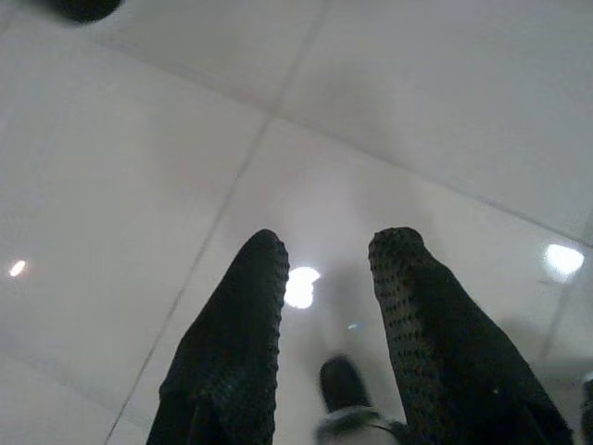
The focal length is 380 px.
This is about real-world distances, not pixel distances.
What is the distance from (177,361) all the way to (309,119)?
624 mm

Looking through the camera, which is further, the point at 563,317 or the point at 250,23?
the point at 250,23

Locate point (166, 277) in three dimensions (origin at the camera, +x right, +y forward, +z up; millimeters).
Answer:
(-224, 633, -94)

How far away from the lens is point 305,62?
69.7cm

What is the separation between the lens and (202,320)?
7.0 centimetres

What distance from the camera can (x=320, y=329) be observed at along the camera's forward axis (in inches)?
23.33

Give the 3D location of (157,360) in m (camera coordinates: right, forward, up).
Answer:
(-0.229, 0.609, -0.224)

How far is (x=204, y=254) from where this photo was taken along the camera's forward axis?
24.89 inches

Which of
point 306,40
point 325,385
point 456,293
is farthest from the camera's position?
point 306,40

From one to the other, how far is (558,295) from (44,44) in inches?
44.38

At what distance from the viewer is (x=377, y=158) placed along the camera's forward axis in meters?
0.633

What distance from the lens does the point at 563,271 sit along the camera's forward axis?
0.590m

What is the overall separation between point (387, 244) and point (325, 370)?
1.712 ft

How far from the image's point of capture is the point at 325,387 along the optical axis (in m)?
0.540

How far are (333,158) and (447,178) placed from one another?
193 mm

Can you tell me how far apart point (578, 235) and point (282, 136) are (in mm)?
504

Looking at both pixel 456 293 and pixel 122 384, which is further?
pixel 122 384

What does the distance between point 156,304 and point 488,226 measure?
557 mm

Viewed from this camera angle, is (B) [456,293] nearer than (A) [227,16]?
Yes

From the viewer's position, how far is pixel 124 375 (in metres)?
0.605

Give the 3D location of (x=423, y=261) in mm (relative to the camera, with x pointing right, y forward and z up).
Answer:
(26, 80, -8)

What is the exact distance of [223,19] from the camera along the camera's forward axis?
78.3 centimetres

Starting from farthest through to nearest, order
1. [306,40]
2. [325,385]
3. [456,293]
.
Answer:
[306,40] > [325,385] > [456,293]
